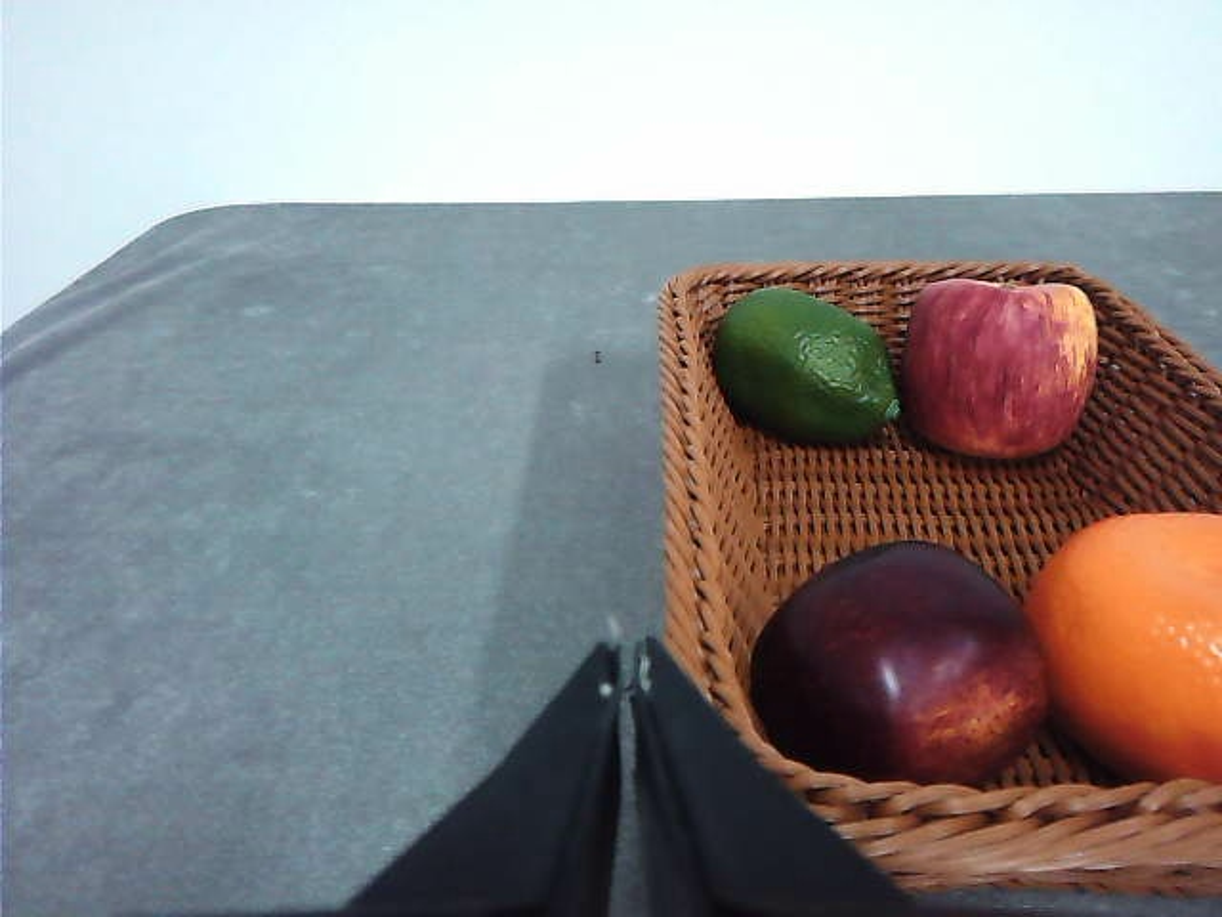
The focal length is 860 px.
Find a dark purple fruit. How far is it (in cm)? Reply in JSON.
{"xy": [898, 661], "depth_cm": 19.3}
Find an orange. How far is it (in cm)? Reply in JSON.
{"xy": [1138, 640], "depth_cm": 20.1}
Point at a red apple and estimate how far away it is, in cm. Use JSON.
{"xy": [999, 363], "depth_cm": 31.8}
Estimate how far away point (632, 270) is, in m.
0.579
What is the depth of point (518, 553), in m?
0.331
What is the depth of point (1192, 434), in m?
0.302
